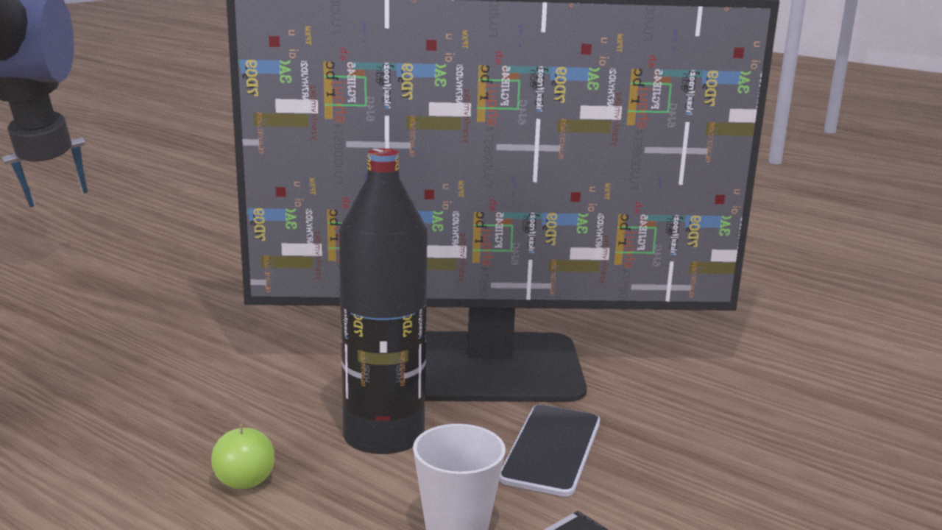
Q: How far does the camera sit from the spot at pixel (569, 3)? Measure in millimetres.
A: 1048mm
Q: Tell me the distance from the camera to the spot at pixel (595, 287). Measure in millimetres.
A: 1170mm
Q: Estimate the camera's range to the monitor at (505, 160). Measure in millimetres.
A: 1108mm
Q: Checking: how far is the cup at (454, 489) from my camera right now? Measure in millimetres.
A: 851mm
